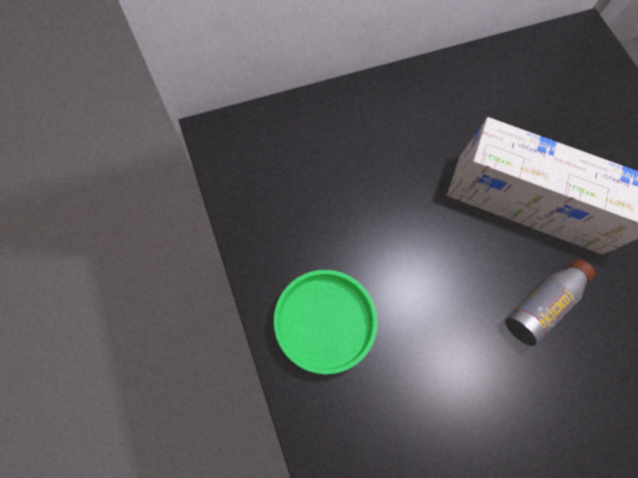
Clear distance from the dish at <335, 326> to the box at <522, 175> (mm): 183
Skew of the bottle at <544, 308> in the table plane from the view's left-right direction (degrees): 40
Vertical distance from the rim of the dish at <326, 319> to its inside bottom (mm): 19
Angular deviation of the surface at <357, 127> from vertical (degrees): 90
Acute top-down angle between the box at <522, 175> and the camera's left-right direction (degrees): 22
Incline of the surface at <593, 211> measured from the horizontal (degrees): 89
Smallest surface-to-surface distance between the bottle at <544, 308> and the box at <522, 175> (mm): 34
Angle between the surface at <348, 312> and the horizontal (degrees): 0
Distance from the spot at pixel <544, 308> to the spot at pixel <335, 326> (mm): 246
